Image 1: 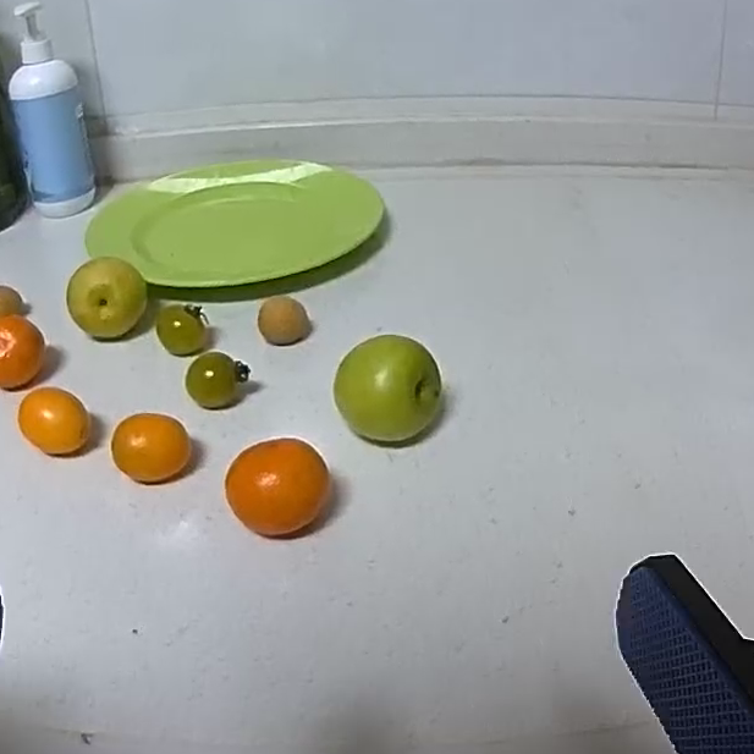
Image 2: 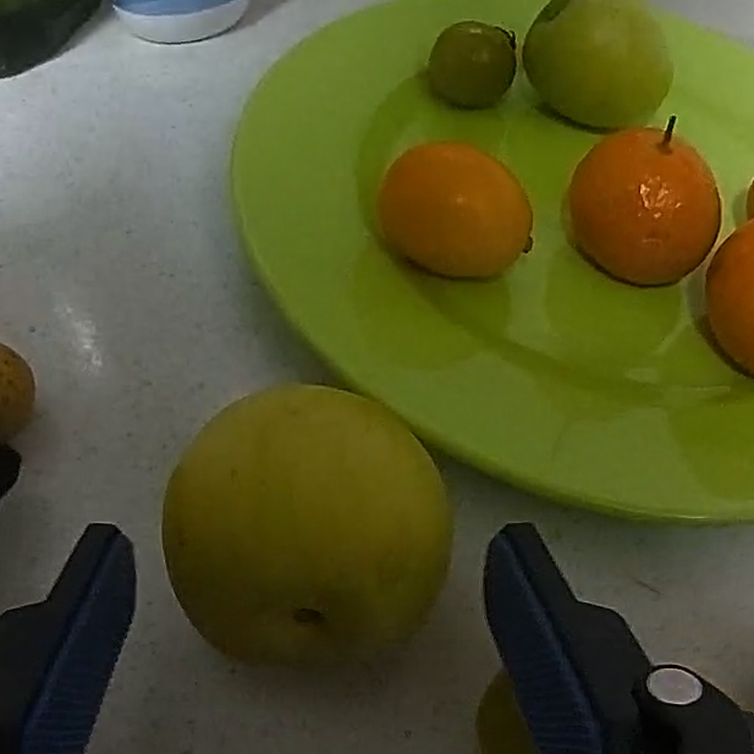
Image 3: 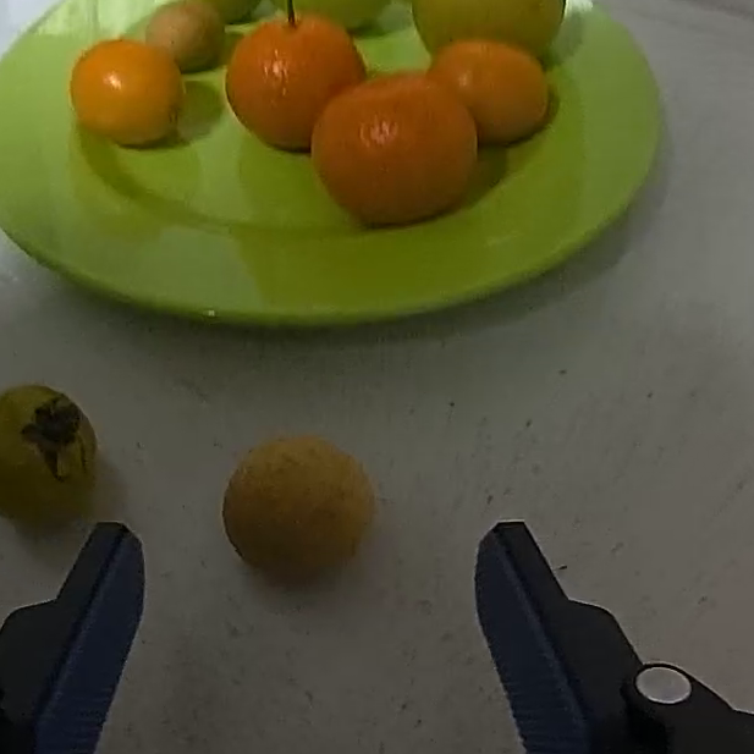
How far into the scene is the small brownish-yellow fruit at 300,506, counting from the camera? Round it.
0.13 meters
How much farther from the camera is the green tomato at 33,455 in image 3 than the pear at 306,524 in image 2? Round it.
0.03 meters
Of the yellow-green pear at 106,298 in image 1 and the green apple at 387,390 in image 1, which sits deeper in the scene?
the yellow-green pear
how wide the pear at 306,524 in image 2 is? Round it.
0.05 meters
